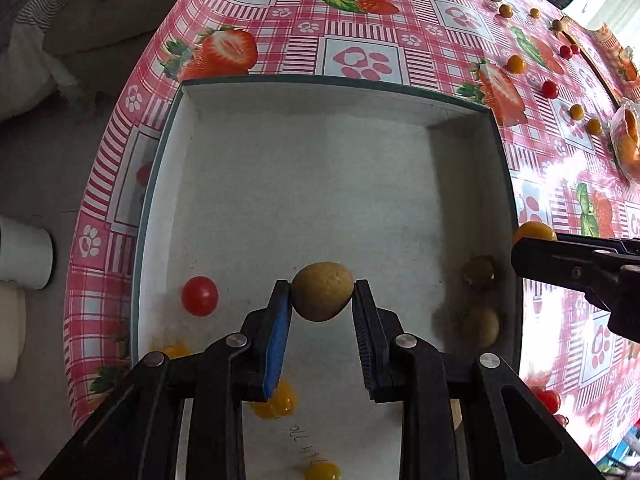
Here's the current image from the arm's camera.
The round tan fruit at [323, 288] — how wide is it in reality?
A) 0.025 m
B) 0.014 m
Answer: A
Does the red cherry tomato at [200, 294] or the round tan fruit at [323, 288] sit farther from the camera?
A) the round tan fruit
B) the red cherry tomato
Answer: B
